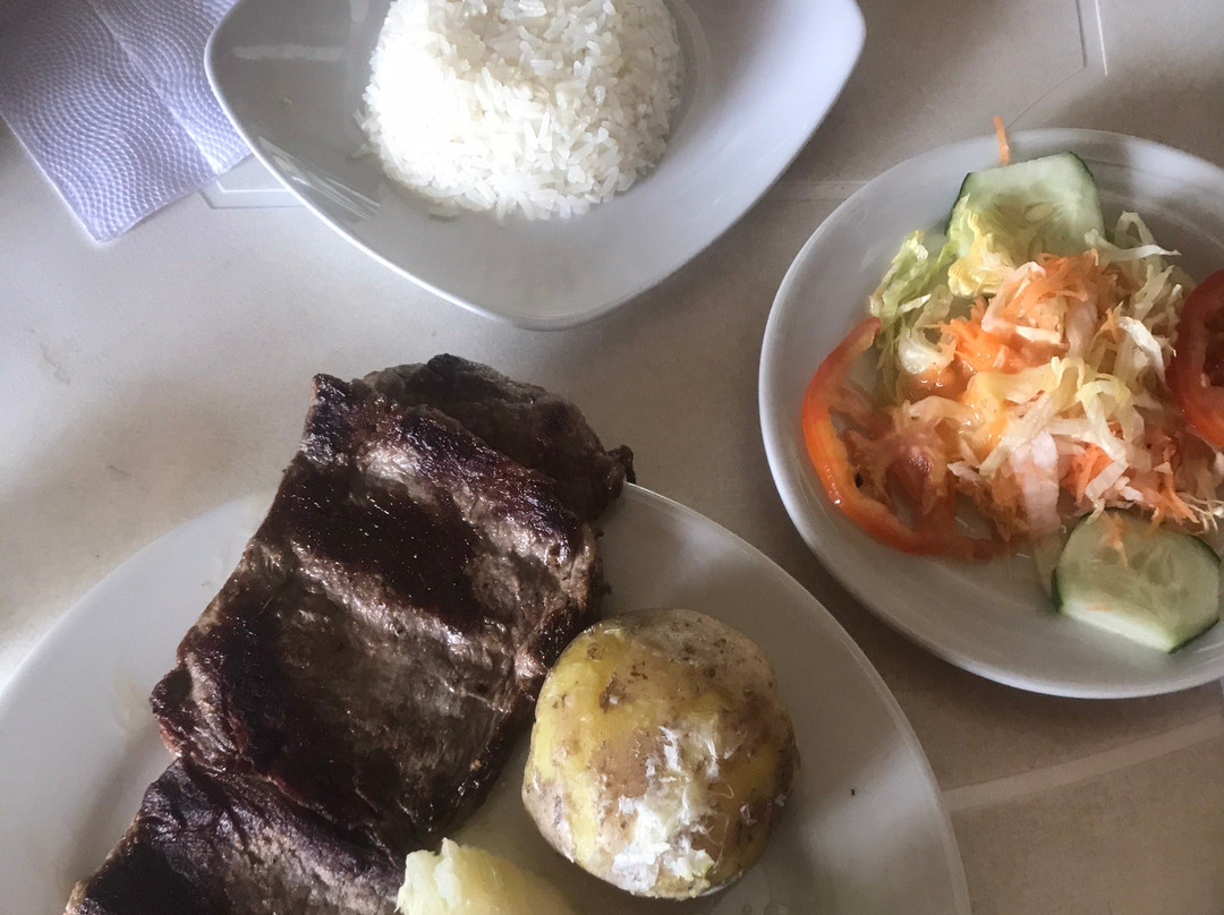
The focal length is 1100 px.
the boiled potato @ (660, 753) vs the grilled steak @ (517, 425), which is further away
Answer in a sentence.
It's the grilled steak.
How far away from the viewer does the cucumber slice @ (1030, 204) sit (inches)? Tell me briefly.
13.0in from the camera.
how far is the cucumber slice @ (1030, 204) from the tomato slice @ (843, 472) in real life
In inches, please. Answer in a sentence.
It comes to 4.1in.
